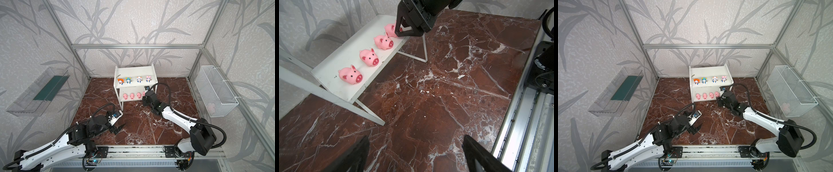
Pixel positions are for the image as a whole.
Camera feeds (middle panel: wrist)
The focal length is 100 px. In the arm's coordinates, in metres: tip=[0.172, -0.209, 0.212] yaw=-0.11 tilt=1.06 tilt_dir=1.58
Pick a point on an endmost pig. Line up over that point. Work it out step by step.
Endmost pig: at (389, 28)
Spot straight below the gripper: (430, 149)
Gap right in the picture ≈ -0.070 m
Gap up in the picture ≈ 0.247 m
Picture right, in the arm's axes = (cos(yaw), sin(yaw)) = (cos(-0.11), sin(-0.11)) = (0.994, -0.110)
Picture up, in the arm's axes = (-sin(yaw), cos(yaw)) = (0.110, 0.994)
Move = gap right · picture right + gap up · picture up = -0.070 · (0.994, -0.110) + 0.247 · (0.110, 0.994) = (-0.042, 0.253) m
New position = tip + move = (0.172, -0.209) + (-0.042, 0.253) = (0.130, 0.044) m
Distance to move = √((-0.042)² + 0.253²) = 0.256 m
Already lined up (within 0.02 m)? 0.256 ≥ 0.02, so no
